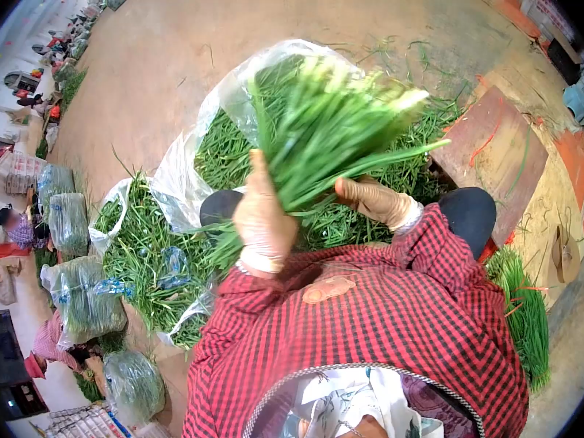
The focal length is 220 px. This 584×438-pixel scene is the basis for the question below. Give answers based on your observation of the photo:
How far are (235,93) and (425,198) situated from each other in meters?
0.68

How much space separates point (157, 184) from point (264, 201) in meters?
0.36

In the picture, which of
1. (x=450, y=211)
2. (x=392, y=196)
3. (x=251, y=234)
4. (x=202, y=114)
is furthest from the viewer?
(x=202, y=114)

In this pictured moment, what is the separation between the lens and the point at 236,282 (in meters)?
0.30

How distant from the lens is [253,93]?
2.056 feet

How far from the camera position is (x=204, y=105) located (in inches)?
20.93

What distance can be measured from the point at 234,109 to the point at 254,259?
0.45 m

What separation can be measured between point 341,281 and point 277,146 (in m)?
0.21

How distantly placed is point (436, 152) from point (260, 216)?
46.8cm

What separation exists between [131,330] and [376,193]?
1740 millimetres

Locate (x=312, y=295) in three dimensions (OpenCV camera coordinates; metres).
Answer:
(0.029, 0.103, 0.290)

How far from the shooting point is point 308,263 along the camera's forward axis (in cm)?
45.4

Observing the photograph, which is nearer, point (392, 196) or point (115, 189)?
point (392, 196)

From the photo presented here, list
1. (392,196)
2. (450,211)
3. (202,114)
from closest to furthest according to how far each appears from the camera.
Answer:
(392,196) → (450,211) → (202,114)

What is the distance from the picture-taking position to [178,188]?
1.633 ft

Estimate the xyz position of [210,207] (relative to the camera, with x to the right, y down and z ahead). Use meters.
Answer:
(-0.176, -0.025, 0.461)

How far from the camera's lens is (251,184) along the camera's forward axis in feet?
1.03

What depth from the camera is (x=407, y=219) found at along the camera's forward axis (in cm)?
29.2

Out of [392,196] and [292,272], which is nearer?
[392,196]

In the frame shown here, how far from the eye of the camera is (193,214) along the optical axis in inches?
24.17

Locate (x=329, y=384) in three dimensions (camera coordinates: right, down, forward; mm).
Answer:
(38, 160, 172)

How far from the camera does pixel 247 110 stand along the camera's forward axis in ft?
1.94
